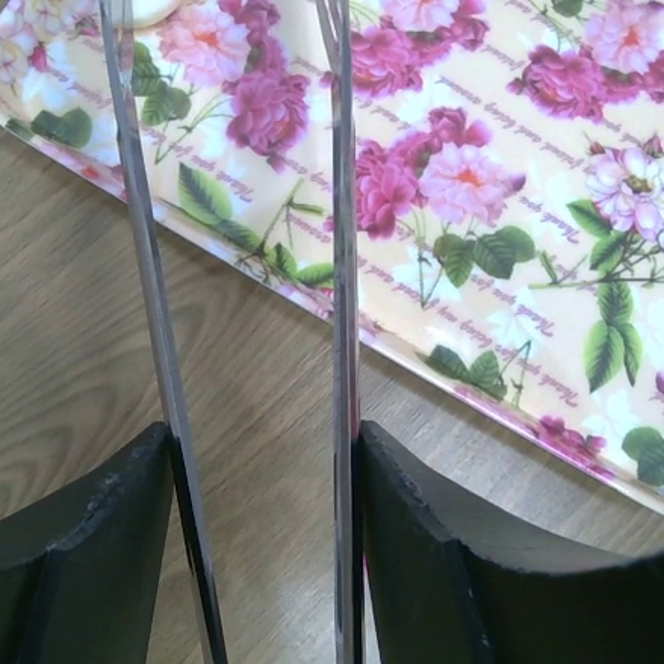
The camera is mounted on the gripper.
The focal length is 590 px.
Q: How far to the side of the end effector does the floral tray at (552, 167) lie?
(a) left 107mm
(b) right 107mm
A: (b)
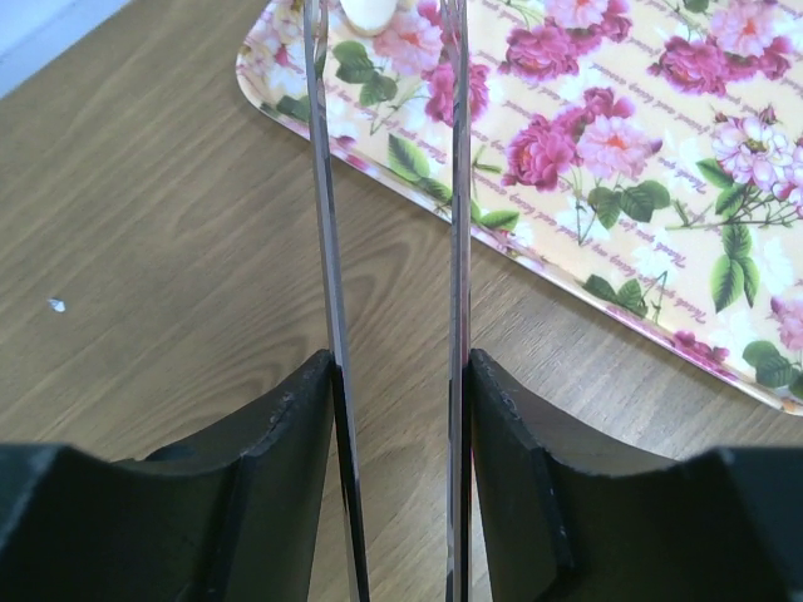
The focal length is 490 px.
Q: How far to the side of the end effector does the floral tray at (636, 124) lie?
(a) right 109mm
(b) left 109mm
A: (a)
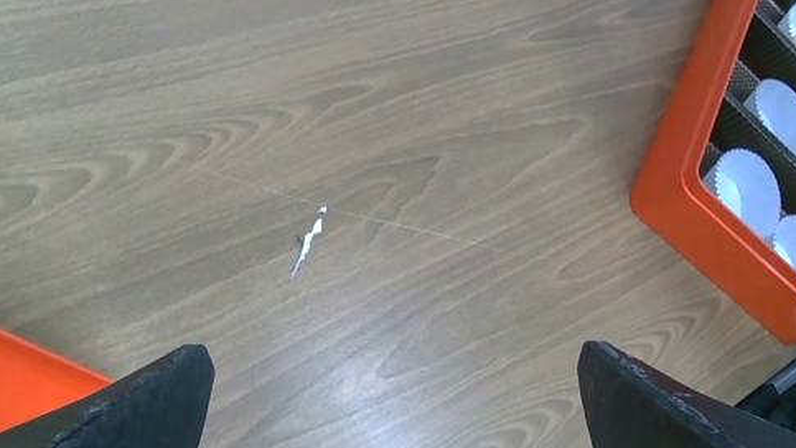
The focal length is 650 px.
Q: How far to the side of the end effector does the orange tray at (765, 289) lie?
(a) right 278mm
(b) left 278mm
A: (a)
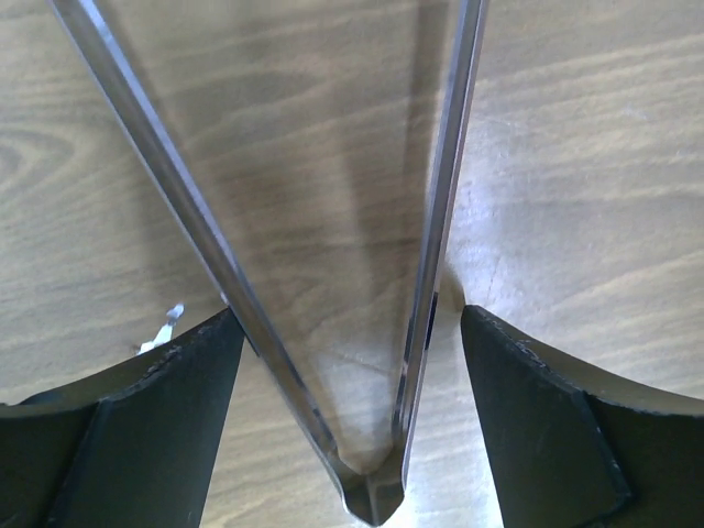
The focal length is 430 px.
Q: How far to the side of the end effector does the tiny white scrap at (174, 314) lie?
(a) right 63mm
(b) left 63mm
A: (b)
